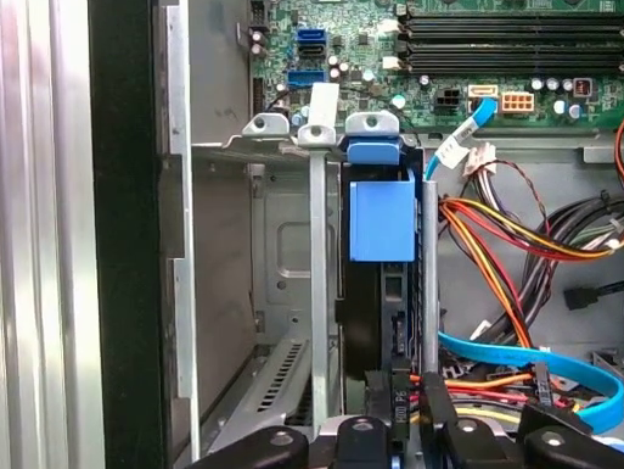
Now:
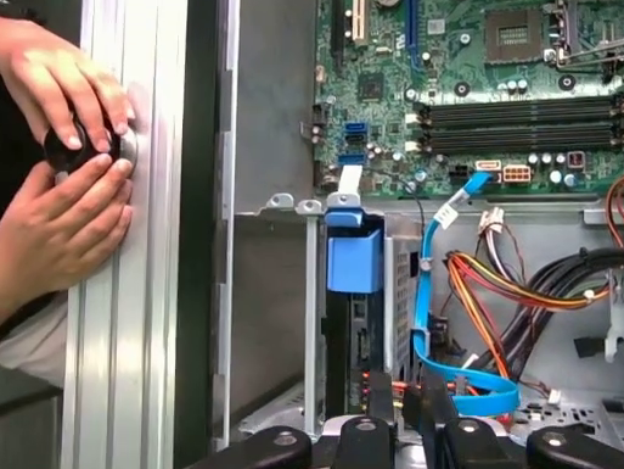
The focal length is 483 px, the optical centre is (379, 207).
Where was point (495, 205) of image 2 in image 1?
[484, 140]
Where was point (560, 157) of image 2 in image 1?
[567, 84]
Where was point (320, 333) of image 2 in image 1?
[333, 318]
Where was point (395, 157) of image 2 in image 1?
[366, 77]
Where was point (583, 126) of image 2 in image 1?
[591, 47]
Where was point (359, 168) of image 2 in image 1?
[337, 88]
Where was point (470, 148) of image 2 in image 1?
[460, 68]
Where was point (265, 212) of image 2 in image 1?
[235, 142]
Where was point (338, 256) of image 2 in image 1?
[364, 208]
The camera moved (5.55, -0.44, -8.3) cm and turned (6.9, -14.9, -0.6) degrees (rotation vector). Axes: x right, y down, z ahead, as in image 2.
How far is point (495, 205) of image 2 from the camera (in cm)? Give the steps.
Match in image 1: (484, 140)
Lens distortion: small
With the camera's turn undone = (484, 140) rotated by (-6.9, 14.9, 0.6) degrees = (626, 197)
Disparity in x = 626 − 495 = 131 px
Pixels from centre = 626 − 379 = 247 px
Depth = (focal length × move right − pixels from centre × move ahead) / disparity = (483 × 5.55 − 247 × (-8.3)) / 131 = (2680.65 − (-2050.1)) / 131 = 4730.75 / 131 = 36.1 cm
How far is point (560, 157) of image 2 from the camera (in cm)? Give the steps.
Match in image 1: (567, 84)
Lens distortion: small
With the camera's turn undone = (567, 84) rotated by (-6.9, 14.9, 0.6) degrees = (726, 134)
Disparity in x = 726 − 560 = 166 px
Pixels from centre = 726 − 379 = 347 px
Depth = (focal length × move right − pixels from centre × move ahead) / disparity = (483 × 5.55 − 347 × (-8.3)) / 166 = (2680.65 − (-2880.1)) / 166 = 5560.75 / 166 = 33.5 cm
